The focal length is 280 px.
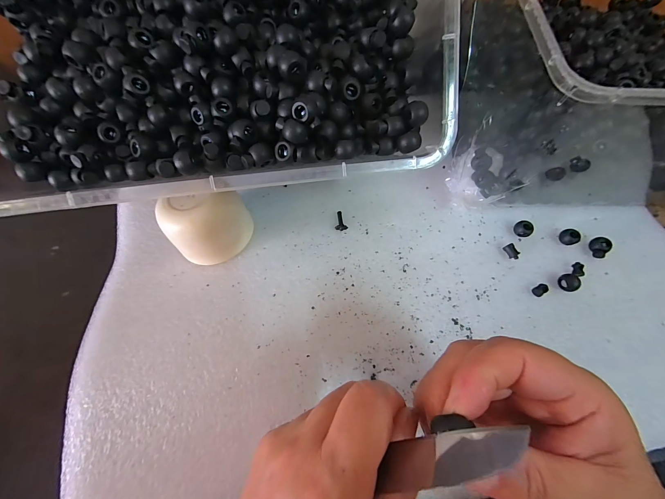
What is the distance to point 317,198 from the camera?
272 mm

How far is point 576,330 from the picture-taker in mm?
241

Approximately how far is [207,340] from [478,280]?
9.18 inches

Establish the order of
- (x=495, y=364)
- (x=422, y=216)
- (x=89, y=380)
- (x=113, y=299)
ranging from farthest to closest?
(x=422, y=216), (x=113, y=299), (x=89, y=380), (x=495, y=364)

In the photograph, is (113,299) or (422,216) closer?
(113,299)

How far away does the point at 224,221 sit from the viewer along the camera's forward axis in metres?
0.220

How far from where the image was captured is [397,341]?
0.766 ft

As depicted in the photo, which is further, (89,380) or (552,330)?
(552,330)

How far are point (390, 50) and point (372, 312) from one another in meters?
0.193

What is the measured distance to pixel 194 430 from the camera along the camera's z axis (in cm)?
18.7

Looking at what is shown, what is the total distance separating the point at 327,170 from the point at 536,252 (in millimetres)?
218

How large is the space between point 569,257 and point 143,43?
380 millimetres

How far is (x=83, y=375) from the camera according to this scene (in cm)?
18.8

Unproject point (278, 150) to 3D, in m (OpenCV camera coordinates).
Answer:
(-0.034, -0.062, 0.175)

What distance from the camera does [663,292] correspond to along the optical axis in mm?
250

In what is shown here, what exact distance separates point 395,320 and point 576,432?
5.22 inches

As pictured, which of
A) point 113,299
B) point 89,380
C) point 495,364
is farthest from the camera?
point 113,299

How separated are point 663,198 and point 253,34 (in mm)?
430

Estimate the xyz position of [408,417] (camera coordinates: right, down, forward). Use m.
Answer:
(0.036, 0.080, 0.133)

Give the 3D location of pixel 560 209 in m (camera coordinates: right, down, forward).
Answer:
(0.227, -0.040, 0.278)

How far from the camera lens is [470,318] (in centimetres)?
24.3

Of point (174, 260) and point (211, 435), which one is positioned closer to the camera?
point (211, 435)

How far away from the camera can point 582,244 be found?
0.267 metres
